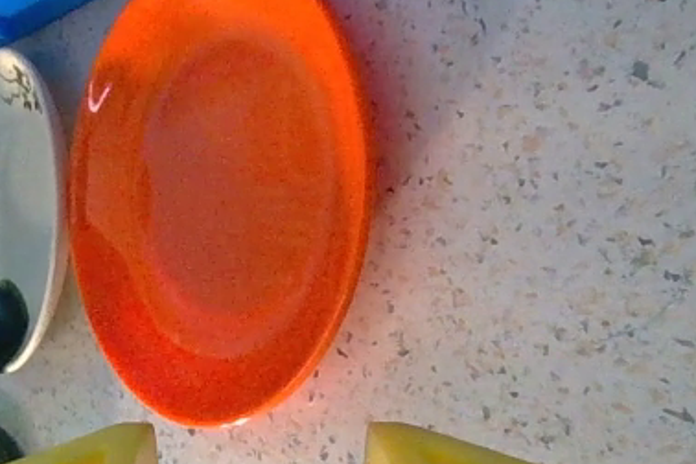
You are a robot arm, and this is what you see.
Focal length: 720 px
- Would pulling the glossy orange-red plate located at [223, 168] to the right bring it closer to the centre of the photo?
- Yes
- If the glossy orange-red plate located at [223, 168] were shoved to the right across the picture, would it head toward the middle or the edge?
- The middle
